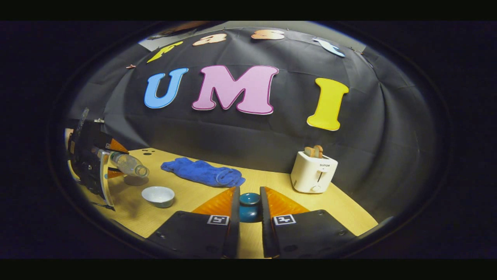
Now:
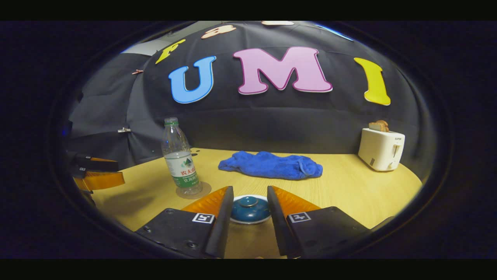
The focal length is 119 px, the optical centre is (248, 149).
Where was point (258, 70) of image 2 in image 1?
[213, 88]
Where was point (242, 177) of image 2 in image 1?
[174, 177]
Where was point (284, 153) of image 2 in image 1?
[219, 164]
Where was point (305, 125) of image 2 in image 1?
[240, 143]
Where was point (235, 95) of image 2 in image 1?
[190, 108]
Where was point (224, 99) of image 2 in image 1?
[180, 110]
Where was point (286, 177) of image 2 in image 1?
[204, 182]
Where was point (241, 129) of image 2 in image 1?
[188, 138]
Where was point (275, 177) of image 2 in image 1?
[197, 181]
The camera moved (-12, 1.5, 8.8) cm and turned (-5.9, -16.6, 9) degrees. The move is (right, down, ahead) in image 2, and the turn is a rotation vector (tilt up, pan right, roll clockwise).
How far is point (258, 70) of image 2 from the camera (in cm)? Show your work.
Same point in image 1: (213, 88)
Lens distortion: too large to triangulate
Estimated depth ≈ 34.9 cm
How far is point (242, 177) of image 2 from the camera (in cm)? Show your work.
Same point in image 1: (174, 177)
Lens distortion: too large to triangulate
Estimated depth ≈ 32.8 cm
